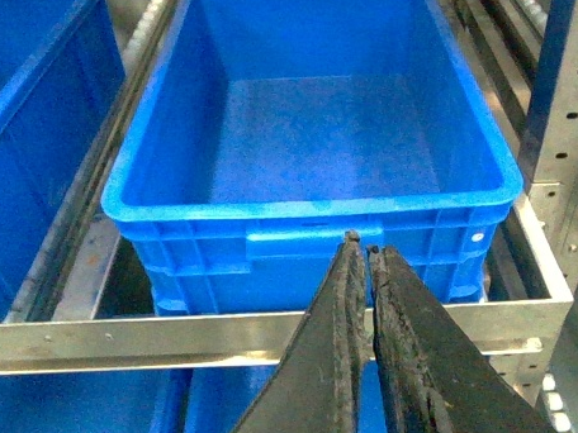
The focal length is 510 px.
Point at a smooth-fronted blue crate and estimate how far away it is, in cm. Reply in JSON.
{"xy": [311, 110], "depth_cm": 74.1}
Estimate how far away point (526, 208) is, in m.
0.532
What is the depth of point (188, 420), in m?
0.775
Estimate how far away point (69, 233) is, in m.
0.551
